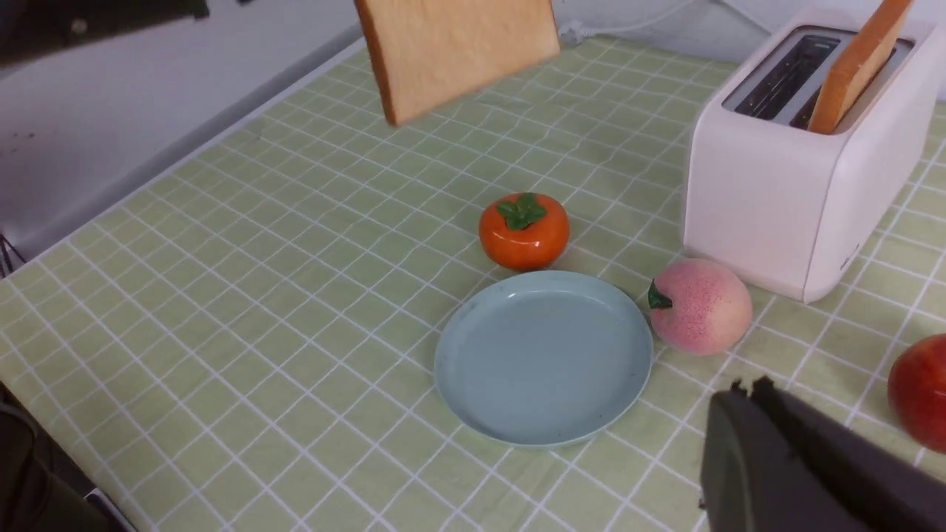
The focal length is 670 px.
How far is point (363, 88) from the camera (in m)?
1.041
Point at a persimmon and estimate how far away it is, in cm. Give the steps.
Pixel: (523, 220)
Endpoints: (480, 237), (569, 225)
Span in the image = √((569 − 480)² + (237 − 225)²) = 90 px
Physical span ≈ 8.7 cm
Depth = focal length × physical span ÷ span in the image = 670 × 8.7 ÷ 90 = 64.8 cm
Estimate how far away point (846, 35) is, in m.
0.554
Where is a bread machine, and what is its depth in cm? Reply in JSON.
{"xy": [789, 189], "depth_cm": 48.9}
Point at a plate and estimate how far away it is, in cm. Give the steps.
Pixel: (543, 359)
Endpoints: (434, 359), (652, 359)
Span in the image = 652 − 434 = 218 px
Physical span ≈ 18.7 cm
Depth = focal length × physical span ÷ span in the image = 670 × 18.7 ÷ 218 = 57.5 cm
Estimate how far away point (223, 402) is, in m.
0.630
